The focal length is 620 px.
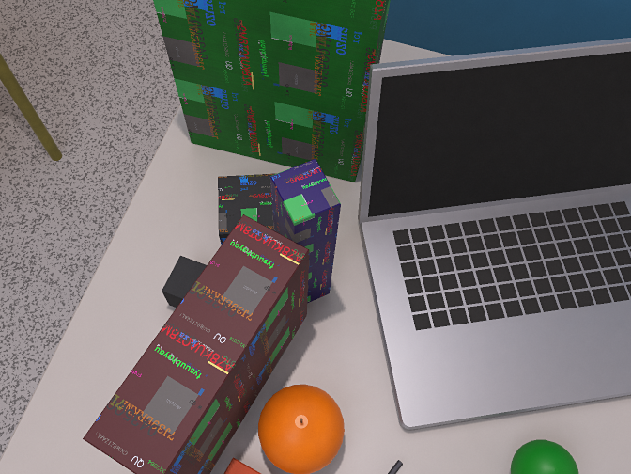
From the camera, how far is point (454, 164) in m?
0.615

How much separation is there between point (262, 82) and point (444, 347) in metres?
0.311

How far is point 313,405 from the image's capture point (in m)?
0.527

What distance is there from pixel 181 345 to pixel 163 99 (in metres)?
1.313

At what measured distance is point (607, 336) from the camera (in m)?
0.619

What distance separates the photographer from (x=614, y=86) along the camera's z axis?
0.565 meters

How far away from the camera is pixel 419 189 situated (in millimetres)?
638

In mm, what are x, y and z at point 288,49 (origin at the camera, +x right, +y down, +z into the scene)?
(-23, -163, 540)

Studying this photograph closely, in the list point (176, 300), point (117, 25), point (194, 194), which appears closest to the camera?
point (176, 300)

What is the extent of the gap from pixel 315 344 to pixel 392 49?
1.311ft

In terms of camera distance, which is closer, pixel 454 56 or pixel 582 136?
pixel 454 56

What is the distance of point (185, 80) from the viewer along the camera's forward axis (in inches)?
24.32

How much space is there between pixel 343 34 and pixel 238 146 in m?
0.230

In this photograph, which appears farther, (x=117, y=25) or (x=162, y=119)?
(x=117, y=25)

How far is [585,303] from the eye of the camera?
2.077 ft

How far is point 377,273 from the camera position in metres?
0.643

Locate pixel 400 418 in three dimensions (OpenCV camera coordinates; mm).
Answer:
(79, 169, 580)
